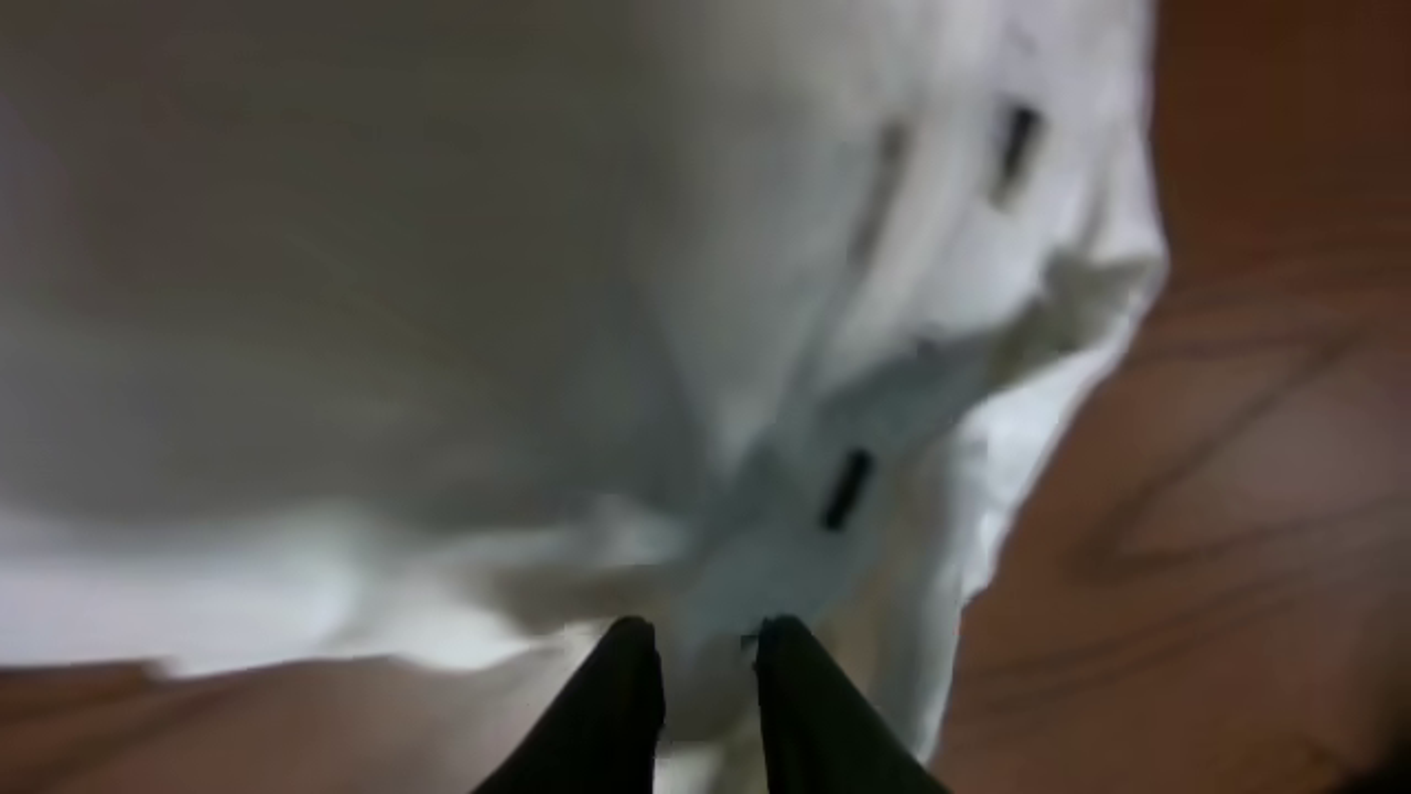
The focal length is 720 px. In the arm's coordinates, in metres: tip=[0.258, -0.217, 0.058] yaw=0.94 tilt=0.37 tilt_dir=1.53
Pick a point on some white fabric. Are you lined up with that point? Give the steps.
White fabric: at (492, 279)
Going straight down, the gripper lands at: (610, 472)
Gap right in the picture ≈ -0.023 m
Gap up in the picture ≈ 0.043 m
Picture right, in the arm's axes = (cos(yaw), sin(yaw)) = (cos(0.94), sin(0.94)) = (0.590, 0.808)
Picture up, in the arm's axes = (-sin(yaw), cos(yaw)) = (-0.808, 0.590)
Move = gap right × picture right + gap up × picture up = -0.023 × (0.590, 0.808) + 0.043 × (-0.808, 0.590) = (-0.048, 0.007) m
Goal = tip + move = (0.258, -0.217) + (-0.048, 0.007) = (0.210, -0.210) m
Distance to move = √((-0.048)² + 0.007²) = 0.049 m
Lined up (within 0.02 m)? 0.049 ≥ 0.02, so no
